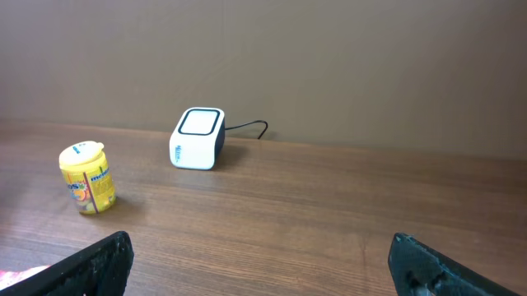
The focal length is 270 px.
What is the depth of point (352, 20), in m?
0.521
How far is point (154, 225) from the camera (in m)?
0.377
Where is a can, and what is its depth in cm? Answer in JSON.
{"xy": [83, 163], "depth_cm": 36.2}
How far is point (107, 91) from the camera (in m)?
0.697
